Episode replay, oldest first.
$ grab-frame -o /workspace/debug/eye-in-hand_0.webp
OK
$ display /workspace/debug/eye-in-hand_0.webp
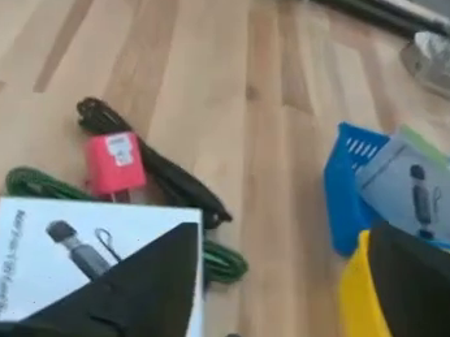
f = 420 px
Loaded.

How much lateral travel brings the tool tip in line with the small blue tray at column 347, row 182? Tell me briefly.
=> Something like 7.3 cm to the right.
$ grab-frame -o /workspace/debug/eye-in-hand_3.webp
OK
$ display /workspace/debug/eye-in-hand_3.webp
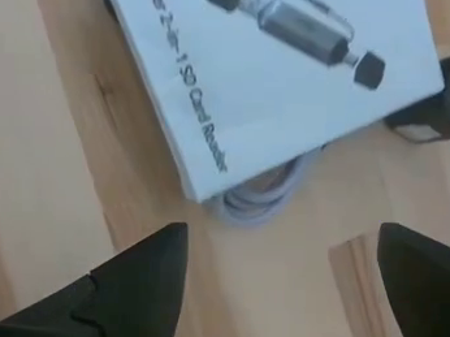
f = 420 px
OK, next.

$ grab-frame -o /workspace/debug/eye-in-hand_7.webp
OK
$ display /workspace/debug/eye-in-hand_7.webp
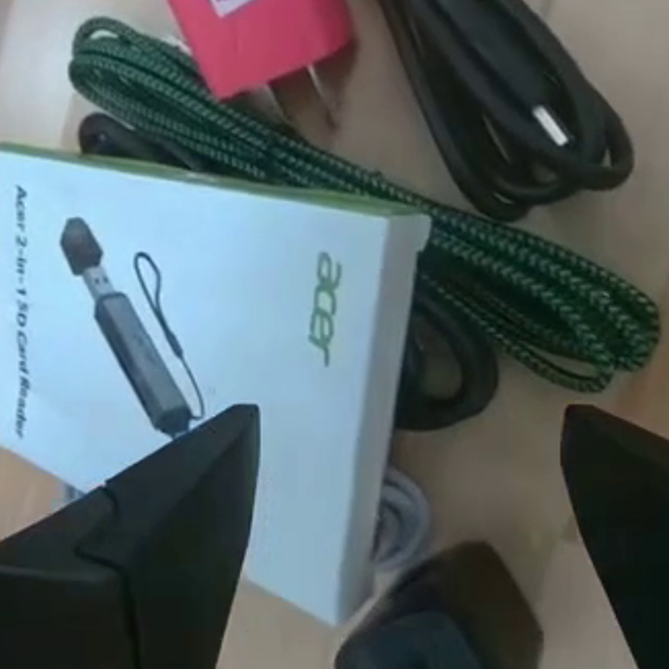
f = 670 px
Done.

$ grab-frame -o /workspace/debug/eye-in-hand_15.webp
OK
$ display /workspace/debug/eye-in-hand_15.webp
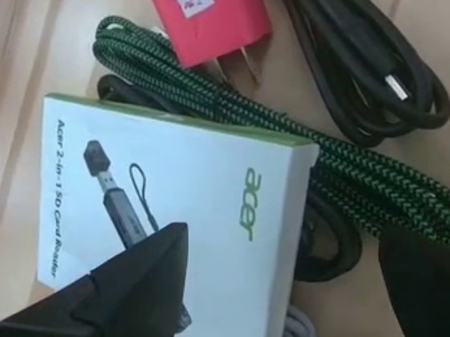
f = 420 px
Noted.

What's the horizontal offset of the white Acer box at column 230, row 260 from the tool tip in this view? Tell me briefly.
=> Just about 1.5 cm to the left.
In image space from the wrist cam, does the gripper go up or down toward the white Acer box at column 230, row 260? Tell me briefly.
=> Should be down.
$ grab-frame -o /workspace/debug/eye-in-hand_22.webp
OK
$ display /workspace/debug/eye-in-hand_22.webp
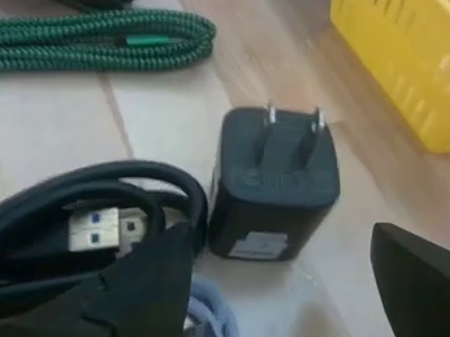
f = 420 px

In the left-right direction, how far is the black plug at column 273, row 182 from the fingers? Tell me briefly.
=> Looks like 0.3 cm to the left.
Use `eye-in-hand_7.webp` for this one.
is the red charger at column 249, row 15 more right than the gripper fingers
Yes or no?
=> No.
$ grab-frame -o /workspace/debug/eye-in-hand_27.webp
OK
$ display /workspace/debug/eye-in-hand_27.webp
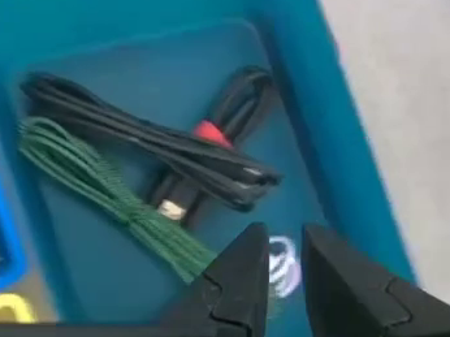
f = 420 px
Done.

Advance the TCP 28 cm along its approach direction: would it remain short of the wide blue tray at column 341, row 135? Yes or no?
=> No.
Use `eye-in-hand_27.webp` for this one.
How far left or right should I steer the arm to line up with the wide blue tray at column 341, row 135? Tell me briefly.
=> 5.1 cm to the right, approximately.
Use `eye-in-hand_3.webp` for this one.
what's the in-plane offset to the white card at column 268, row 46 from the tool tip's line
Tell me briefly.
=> 0.2 cm to the left and 4.3 cm up.
